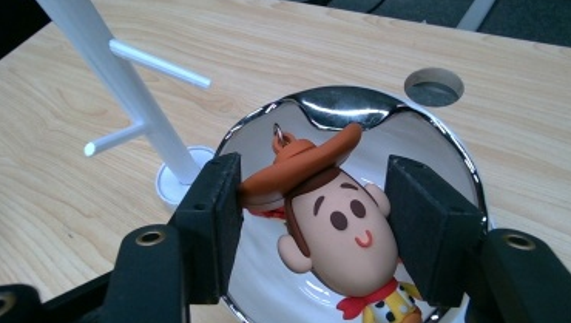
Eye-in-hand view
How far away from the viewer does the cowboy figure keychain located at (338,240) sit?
8.5 centimeters
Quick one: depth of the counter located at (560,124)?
25.6 centimeters
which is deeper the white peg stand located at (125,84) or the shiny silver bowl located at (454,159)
The white peg stand
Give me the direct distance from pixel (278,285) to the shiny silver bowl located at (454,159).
11.3 centimeters
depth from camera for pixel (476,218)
7.1 centimeters
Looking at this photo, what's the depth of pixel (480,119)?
27.1 centimeters
